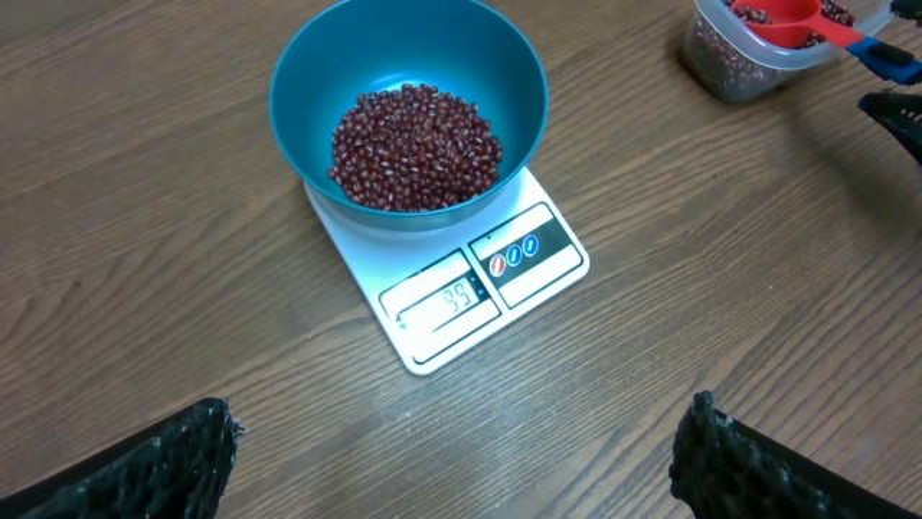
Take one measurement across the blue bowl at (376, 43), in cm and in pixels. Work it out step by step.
Real size ≈ 16.5 cm
Edge pixels: (271, 115), (546, 115)
Apparent size = 546 − 271 = 275 px
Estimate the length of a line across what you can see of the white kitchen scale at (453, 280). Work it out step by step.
Real size ≈ 15.0 cm
Edge pixels: (359, 283), (536, 182)
Apparent size = √((536 − 359)² + (283 − 182)²) = 204 px
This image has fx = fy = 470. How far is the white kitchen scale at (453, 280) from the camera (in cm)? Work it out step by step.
Depth = focal length × real size ÷ apparent size = 470 × 15.0 ÷ 204 = 34.6 cm
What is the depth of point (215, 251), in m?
0.349
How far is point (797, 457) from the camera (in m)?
0.070
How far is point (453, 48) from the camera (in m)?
0.339
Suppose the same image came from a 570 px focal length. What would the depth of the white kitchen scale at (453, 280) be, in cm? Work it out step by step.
Depth = focal length × real size ÷ apparent size = 570 × 15.0 ÷ 204 = 41.9 cm
